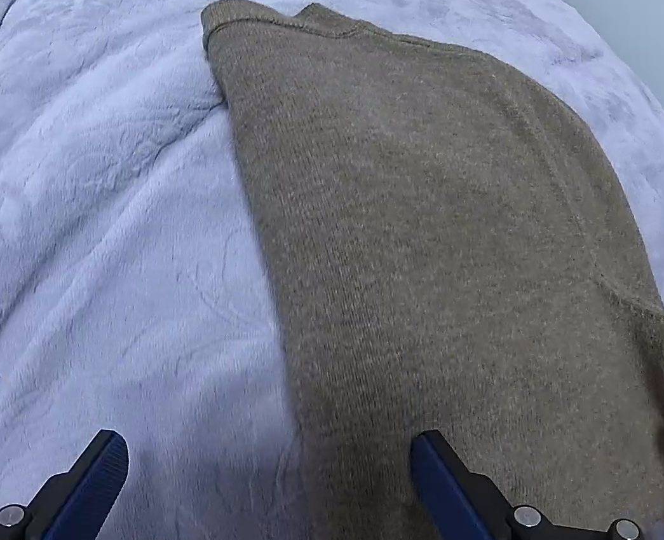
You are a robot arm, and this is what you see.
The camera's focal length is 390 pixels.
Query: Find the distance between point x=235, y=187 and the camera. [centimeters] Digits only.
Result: 16.3
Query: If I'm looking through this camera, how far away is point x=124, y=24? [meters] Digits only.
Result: 0.186
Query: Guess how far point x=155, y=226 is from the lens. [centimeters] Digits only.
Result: 14.5
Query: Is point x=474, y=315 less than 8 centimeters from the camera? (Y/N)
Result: N
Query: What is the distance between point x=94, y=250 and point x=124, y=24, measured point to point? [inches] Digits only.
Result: 6.4
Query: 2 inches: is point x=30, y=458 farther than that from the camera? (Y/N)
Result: Y
